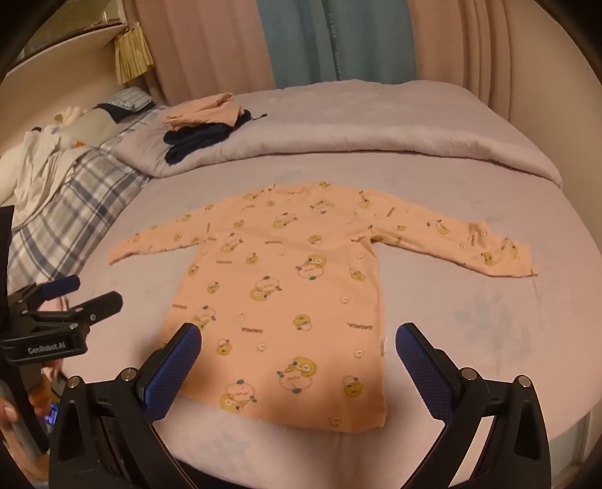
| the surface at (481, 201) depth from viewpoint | 32 cm |
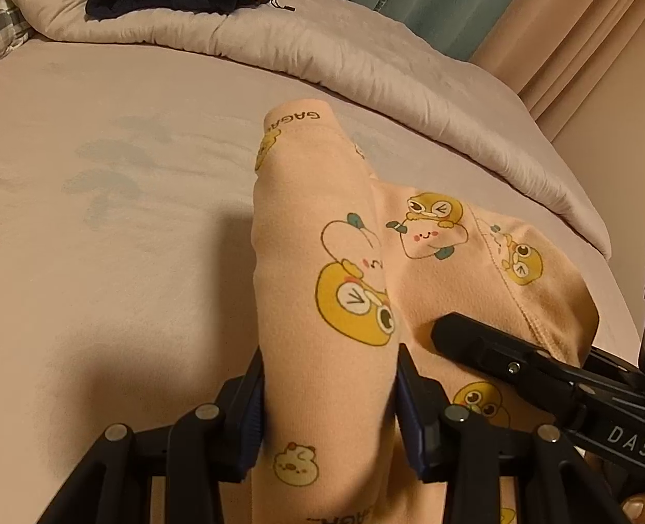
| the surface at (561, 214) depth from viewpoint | 59 cm |
